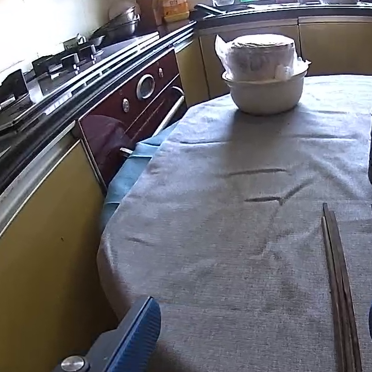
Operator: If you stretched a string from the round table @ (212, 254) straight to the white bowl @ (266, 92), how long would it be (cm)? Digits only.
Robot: 37.8
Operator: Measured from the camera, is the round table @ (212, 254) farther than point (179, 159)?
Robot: No.
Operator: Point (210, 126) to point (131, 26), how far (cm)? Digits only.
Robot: 112.3
